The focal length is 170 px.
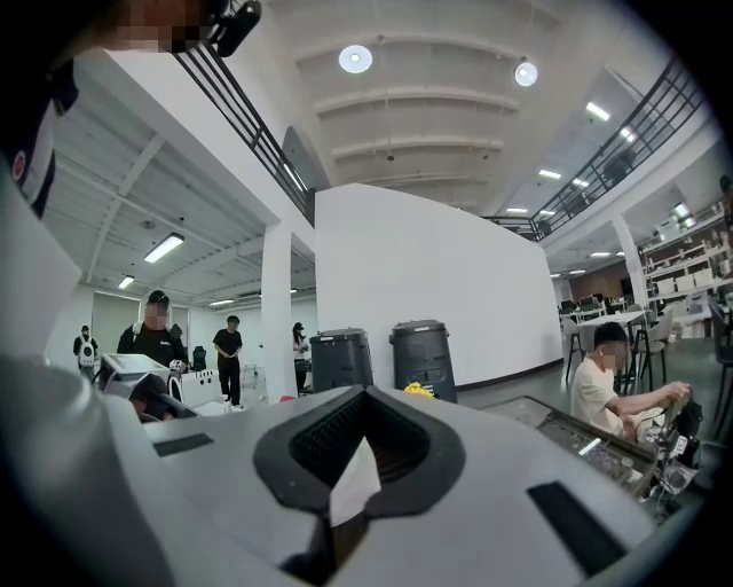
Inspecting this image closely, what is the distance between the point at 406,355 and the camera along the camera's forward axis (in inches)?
60.49

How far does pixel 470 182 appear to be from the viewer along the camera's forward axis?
5.183 m

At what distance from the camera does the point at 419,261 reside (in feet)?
7.812

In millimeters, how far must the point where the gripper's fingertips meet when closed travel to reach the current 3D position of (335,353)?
1541

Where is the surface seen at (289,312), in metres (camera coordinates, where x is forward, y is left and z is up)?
(1.720, 0.807, -0.145)

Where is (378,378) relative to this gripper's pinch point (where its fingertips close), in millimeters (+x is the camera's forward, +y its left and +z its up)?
(2115, -175, -1040)

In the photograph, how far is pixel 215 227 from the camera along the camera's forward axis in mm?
1803

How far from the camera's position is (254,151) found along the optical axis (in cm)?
135.2

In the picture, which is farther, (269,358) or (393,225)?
(393,225)

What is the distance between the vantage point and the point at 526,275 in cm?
213.8

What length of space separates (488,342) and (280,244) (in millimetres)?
2931

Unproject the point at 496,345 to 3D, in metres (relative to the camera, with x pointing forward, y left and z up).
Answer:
(2.074, -1.855, -0.670)

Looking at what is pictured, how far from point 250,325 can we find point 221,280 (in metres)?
2.006

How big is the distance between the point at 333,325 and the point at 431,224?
6.920 ft

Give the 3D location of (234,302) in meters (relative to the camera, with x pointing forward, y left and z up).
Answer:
(4.524, 4.024, -0.106)

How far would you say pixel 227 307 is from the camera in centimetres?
501.5

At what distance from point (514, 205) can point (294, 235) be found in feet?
25.723

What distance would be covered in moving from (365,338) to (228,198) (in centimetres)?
215.9

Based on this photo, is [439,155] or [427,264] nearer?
[427,264]

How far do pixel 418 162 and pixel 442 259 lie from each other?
4492 millimetres

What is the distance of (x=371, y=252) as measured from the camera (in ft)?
8.167

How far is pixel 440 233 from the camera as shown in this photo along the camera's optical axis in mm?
2405

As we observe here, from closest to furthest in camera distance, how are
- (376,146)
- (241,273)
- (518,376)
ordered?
(518,376) < (241,273) < (376,146)

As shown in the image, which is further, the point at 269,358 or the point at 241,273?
the point at 241,273

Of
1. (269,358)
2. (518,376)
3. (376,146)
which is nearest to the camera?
(269,358)

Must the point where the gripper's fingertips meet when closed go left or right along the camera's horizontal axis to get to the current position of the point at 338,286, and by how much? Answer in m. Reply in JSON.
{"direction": "left", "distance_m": 0.397}

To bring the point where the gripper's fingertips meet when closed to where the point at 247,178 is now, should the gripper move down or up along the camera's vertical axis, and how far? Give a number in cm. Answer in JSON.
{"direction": "up", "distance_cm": 111.6}
